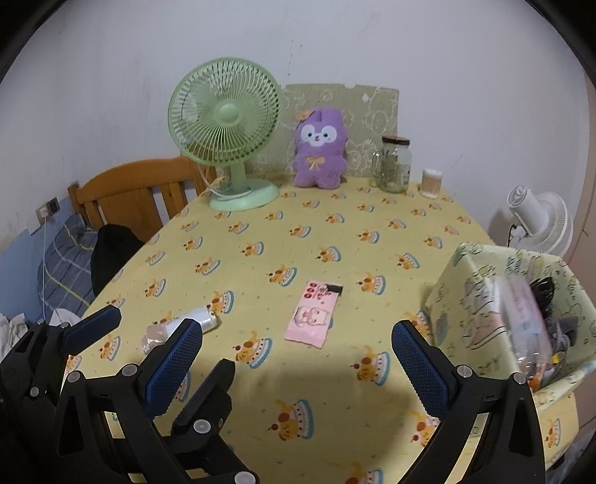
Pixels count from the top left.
1. Can you tell me which is farther away, the surface at (421, 301) or the surface at (195, 337)? Use a full sentence.
When the surface at (421, 301) and the surface at (195, 337) are compared by camera distance, the farther is the surface at (421, 301).
2. Kindly provide the distance between the surface at (368, 415) and the surface at (251, 297). Use a full sentence.
The surface at (368, 415) and the surface at (251, 297) are 7.4 inches apart.
3. Is the surface at (163, 160) out past 20 inches from the camera?
Yes
4. Estimate how far from the lens the surface at (294, 395) is. Use a full sentence.
The distance from the camera to the surface at (294, 395) comes out to 6.8 inches.
5. For this image, determine the depth of the surface at (413, 171). Use a full sentence.
The camera sees the surface at (413, 171) at a depth of 23.5 inches.
6. Would the surface at (251, 297) be farther from the viewpoint than the surface at (368, 415)?
Yes
7. Length of the straight line joining the surface at (195, 337) and the surface at (421, 301)? Use a full sentence.
Measured in 3D, the distance from the surface at (195, 337) to the surface at (421, 301) is 9.8 inches.
